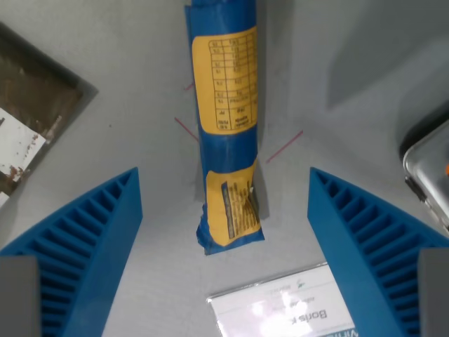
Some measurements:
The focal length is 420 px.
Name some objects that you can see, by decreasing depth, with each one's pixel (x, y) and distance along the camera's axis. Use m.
- white name badge: [308, 303], 0.305 m
- silver metal case: [425, 163], 0.242 m
- brown chocolate bar package: [39, 97], 0.240 m
- blue and yellow wrapper: [223, 33], 0.201 m

